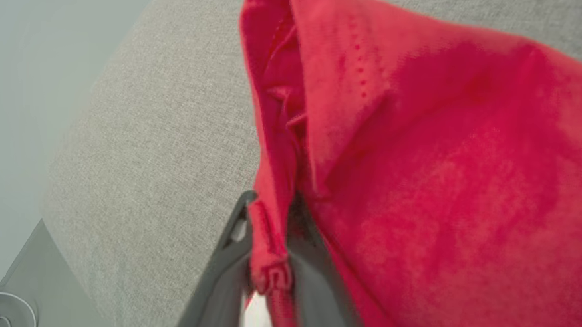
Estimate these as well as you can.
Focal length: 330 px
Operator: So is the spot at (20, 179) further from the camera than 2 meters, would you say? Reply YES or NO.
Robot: NO
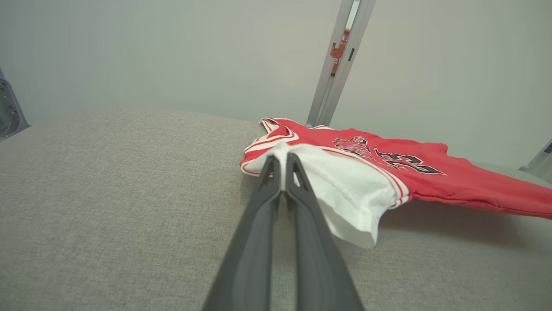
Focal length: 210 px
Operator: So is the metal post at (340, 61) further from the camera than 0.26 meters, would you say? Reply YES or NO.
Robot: YES
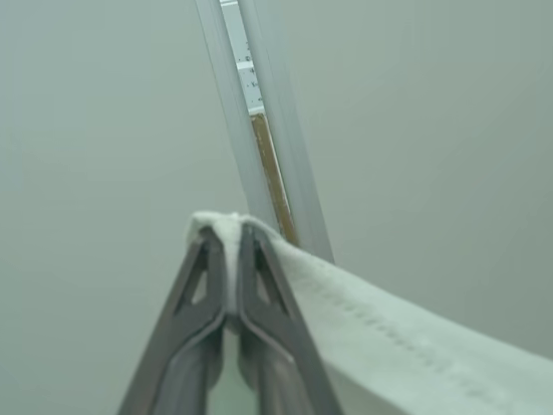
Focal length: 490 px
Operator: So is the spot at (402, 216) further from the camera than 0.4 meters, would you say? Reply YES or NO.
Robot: YES
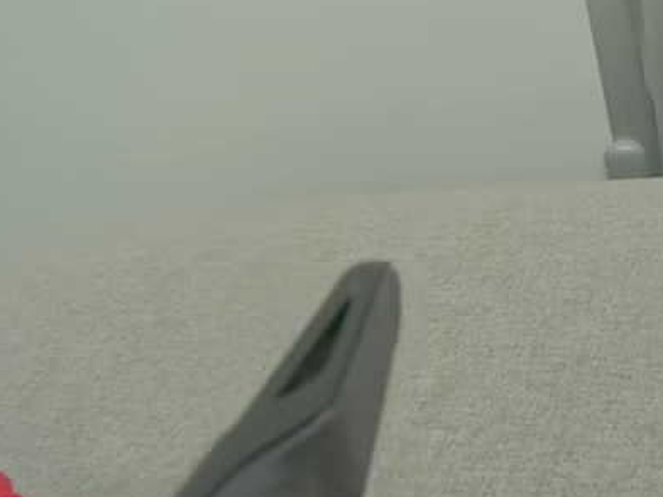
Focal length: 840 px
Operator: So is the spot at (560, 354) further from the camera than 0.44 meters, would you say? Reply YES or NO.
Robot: NO
